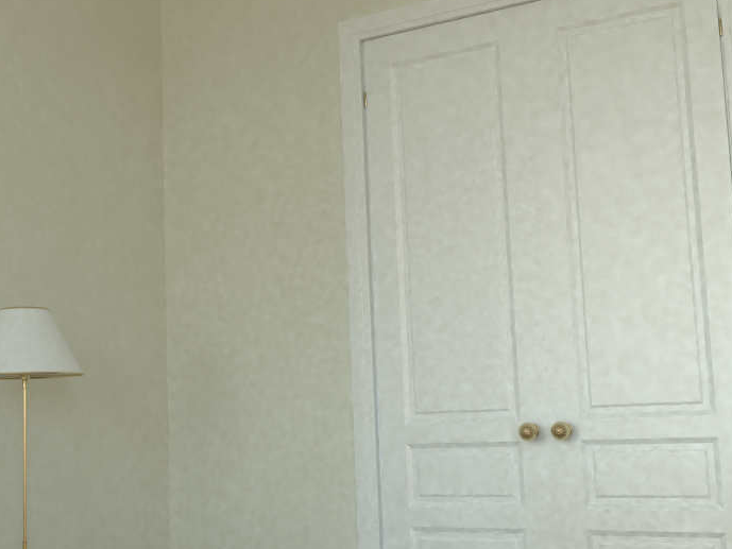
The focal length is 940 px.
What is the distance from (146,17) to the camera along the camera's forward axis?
4.44 metres

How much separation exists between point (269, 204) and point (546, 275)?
129 cm

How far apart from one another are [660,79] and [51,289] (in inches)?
96.6

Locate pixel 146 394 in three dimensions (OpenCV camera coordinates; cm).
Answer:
(-97, 53, 416)

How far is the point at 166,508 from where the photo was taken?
165 inches

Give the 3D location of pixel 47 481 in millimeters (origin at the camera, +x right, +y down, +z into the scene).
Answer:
(-1223, 795, 3596)

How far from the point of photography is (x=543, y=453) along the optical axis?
11.5ft

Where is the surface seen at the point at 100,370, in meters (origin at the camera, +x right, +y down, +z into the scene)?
(-1.11, 0.40, 3.92)

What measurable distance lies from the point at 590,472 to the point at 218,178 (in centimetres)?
208

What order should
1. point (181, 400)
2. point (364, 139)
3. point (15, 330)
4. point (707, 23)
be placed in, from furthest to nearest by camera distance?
point (181, 400) → point (364, 139) → point (707, 23) → point (15, 330)

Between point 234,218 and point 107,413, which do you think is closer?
point 107,413

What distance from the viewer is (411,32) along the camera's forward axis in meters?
3.94

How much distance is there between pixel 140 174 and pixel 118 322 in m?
0.70

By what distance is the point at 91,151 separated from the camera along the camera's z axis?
402cm

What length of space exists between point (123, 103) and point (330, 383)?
61.7 inches

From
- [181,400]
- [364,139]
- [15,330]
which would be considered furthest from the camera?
[181,400]

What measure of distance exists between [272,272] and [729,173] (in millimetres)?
1893

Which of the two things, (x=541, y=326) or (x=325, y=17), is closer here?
(x=541, y=326)

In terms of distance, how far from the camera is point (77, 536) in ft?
12.1

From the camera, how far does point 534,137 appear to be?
3645 millimetres

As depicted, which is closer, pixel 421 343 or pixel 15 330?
pixel 15 330

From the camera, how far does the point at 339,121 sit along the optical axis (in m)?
4.04

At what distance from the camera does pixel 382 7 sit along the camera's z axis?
4002 millimetres
